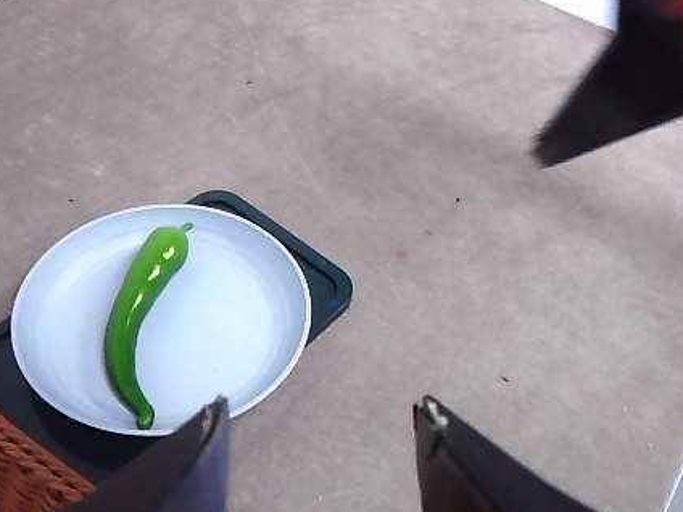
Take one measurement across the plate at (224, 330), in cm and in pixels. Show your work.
Actual span ≈ 20.5 cm
Opposite edges: (15, 357), (302, 280)
Span in pixels = √((302 − 15)² + (357 − 280)²) = 297 px
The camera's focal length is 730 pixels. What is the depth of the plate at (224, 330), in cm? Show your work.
Distance = focal length × actual span ÷ span in pixels = 730 × 20.5 ÷ 297 = 50.4 cm
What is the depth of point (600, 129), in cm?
31.4
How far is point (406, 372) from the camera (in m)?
0.525
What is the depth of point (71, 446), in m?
0.464
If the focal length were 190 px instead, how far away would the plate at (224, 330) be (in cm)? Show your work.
Distance = focal length × actual span ÷ span in pixels = 190 × 20.5 ÷ 297 = 13.1 cm
